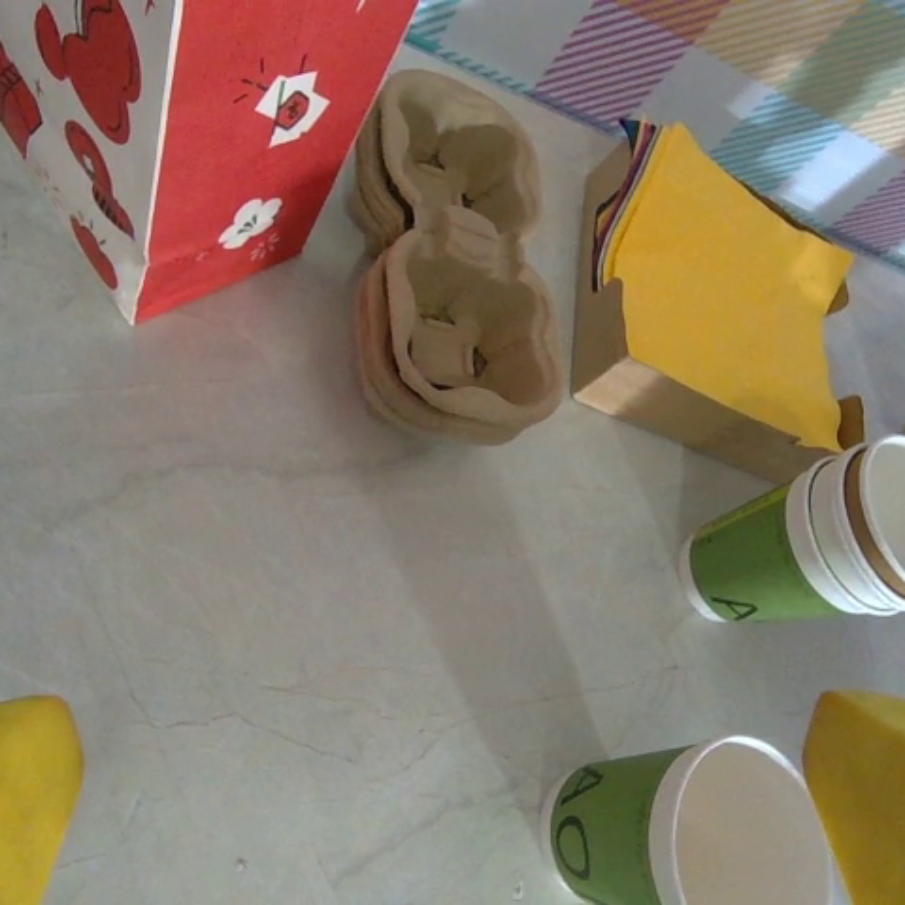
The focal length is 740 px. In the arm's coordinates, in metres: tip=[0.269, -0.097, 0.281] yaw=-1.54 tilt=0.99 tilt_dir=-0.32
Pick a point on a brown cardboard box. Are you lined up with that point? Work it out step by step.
Brown cardboard box: pixel (619, 385)
Where the gripper would land, going straight down: (144, 785)
Gap right in the picture ≈ 0.242 m
Gap up in the picture ≈ 0.231 m
Picture right, in the arm's axes = (cos(yaw), sin(yaw)) = (cos(-1.54), sin(-1.54)) = (0.031, -1.000)
Picture up, in the arm's axes = (-sin(yaw), cos(yaw)) = (1.000, 0.031)
Move = gap right × picture right + gap up × picture up = 0.242 × (0.031, -1.000) + 0.231 × (1.000, 0.031) = (0.239, -0.235) m
Target = tip + move = (0.269, -0.097) + (0.239, -0.235) = (0.508, -0.332) m
Length of the move = √(0.239² + (-0.235)²) = 0.335 m
Lined up (within 0.02 m)? 0.335 ≥ 0.02, so no
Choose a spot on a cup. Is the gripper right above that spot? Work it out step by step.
Cup: pixel (702, 824)
Where the gripper would land, going straight down: (144, 785)
Gap right in the picture ≈ 0.225 m
Gap up in the picture ≈ -0.016 m
Picture right, in the arm's axes = (cos(yaw), sin(yaw)) = (cos(-1.54), sin(-1.54)) = (0.031, -1.000)
Picture up, in the arm's axes = (-sin(yaw), cos(yaw)) = (1.000, 0.031)
Move = gap right × picture right + gap up × picture up = 0.225 × (0.031, -1.000) + (-0.016) × (1.000, 0.031) = (-0.009, -0.225) m
Target = tip + move = (0.269, -0.097) + (-0.009, -0.225) = (0.260, -0.322) m
Length of the move = √((-0.009)² + (-0.225)²) = 0.225 m
Lined up (within 0.02 m)? 0.225 ≥ 0.02, so no
